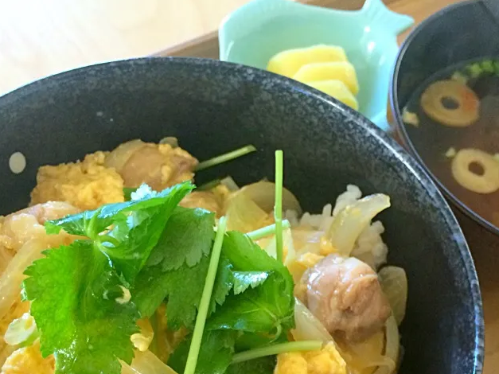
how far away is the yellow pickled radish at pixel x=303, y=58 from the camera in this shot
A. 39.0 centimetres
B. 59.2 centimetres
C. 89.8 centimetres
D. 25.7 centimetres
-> A
